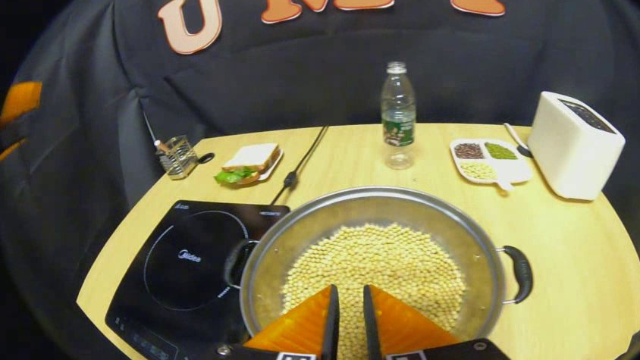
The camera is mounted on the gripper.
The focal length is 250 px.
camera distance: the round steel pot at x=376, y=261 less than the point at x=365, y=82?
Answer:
Yes
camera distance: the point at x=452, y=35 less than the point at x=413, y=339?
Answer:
No
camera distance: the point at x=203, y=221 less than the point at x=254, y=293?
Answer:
No
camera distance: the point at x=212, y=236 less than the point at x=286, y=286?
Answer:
No
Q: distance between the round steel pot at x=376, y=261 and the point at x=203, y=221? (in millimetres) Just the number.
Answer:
270
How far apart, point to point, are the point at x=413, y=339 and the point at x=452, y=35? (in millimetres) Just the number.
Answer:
676
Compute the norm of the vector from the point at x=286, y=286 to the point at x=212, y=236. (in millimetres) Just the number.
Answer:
141
